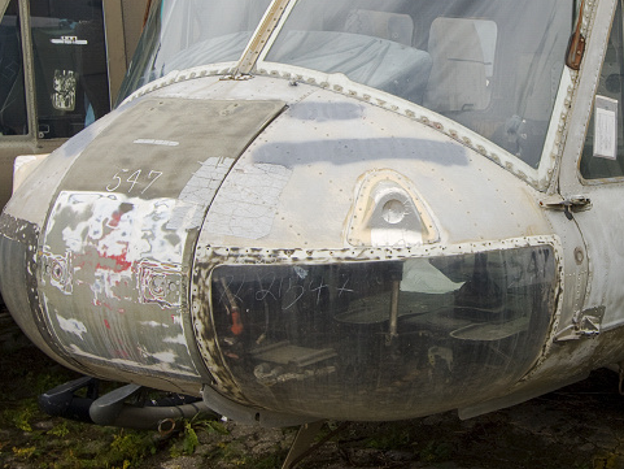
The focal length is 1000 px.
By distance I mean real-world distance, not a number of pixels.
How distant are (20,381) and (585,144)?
3.79 meters

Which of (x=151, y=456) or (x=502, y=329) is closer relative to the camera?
(x=502, y=329)

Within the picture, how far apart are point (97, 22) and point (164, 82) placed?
223cm

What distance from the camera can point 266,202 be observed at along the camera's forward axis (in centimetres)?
302

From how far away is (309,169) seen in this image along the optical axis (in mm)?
3094

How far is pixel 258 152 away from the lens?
3143mm

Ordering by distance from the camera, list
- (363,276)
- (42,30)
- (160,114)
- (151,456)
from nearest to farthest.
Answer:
(363,276) → (160,114) → (151,456) → (42,30)

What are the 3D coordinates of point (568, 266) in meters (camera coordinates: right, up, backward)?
(0.84, -0.11, -3.23)

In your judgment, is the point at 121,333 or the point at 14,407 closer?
the point at 121,333

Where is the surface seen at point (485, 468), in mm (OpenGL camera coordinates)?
(753, -1008, -4379)

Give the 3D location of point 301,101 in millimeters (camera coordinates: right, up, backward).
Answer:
(-34, 443, -3376)

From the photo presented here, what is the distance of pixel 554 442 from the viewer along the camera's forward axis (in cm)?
465

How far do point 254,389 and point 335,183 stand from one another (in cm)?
64

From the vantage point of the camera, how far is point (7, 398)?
5728mm

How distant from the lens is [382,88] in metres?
3.42

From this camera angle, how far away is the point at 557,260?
318 centimetres

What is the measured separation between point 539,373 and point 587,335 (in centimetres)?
21

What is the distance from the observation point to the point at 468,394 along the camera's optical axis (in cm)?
315

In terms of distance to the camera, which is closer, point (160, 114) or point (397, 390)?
point (397, 390)

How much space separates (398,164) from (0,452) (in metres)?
2.78

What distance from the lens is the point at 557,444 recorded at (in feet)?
15.1

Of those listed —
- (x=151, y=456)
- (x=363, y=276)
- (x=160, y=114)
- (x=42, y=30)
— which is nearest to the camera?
(x=363, y=276)

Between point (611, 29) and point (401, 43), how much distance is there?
783 millimetres
